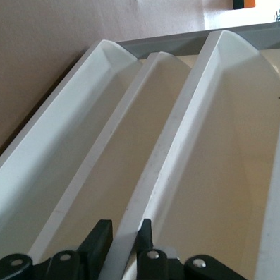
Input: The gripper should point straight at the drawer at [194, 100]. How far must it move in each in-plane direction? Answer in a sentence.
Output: Slide 5.0 cm right and 8.1 cm up.
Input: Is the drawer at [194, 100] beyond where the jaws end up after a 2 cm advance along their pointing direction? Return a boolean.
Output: True
